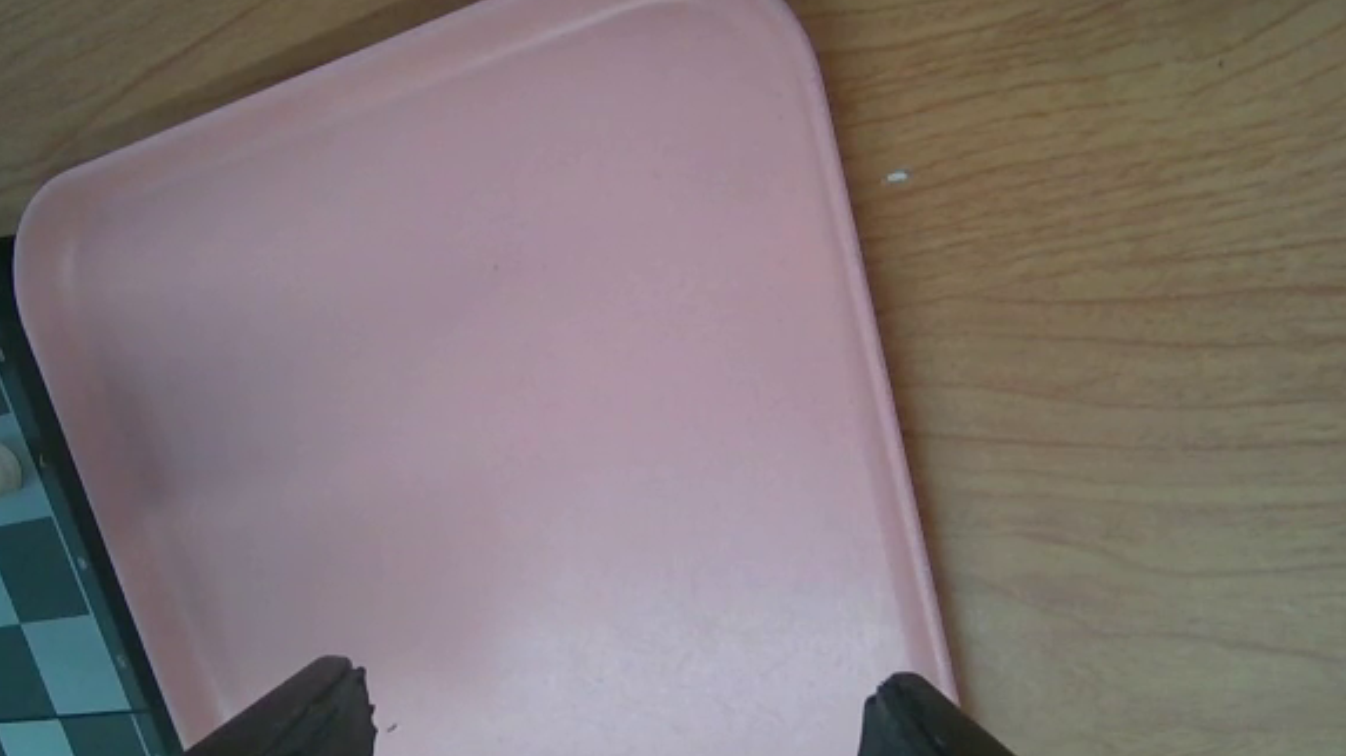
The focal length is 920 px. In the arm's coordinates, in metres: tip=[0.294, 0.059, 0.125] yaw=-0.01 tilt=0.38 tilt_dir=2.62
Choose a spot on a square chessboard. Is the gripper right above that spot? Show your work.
Square chessboard: at (10, 693)
Going straight down, the gripper lands at: (800, 422)
Error right in the picture ≈ -0.242 m
Error up in the picture ≈ -0.113 m
Picture right, in the arm's axes = (cos(yaw), sin(yaw)) = (cos(-0.01), sin(-0.01)) = (1.000, -0.010)
Picture up, in the arm's axes = (-sin(yaw), cos(yaw)) = (0.010, 1.000)
Move = error right × picture right + error up × picture up = -0.242 × (1.000, -0.010) + (-0.113) × (0.010, 1.000) = (-0.243, -0.111) m
Goal = tip + move = (0.294, 0.059) + (-0.243, -0.111) = (0.051, -0.052) m
Length of the move = √((-0.243)² + (-0.111)²) = 0.267 m
Lined up (within 0.02 m)? 0.267 ≥ 0.02, so no
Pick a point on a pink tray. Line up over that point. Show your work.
Pink tray: at (463, 369)
Going straight down, the gripper lands at: (800, 422)
Error right in the picture ≈ -0.080 m
Error up in the picture ≈ 0.004 m
Picture right, in the arm's axes = (cos(yaw), sin(yaw)) = (cos(-0.01), sin(-0.01)) = (1.000, -0.010)
Picture up, in the arm's axes = (-sin(yaw), cos(yaw)) = (0.010, 1.000)
Move = error right × picture right + error up × picture up = -0.080 × (1.000, -0.010) + 0.004 × (0.010, 1.000) = (-0.080, 0.005) m
Goal = tip + move = (0.294, 0.059) + (-0.080, 0.005) = (0.214, 0.064) m
Length of the move = √((-0.080)² + 0.005²) = 0.080 m
Lined up before the move (within 0.02 m)? 0.080 ≥ 0.02, so no
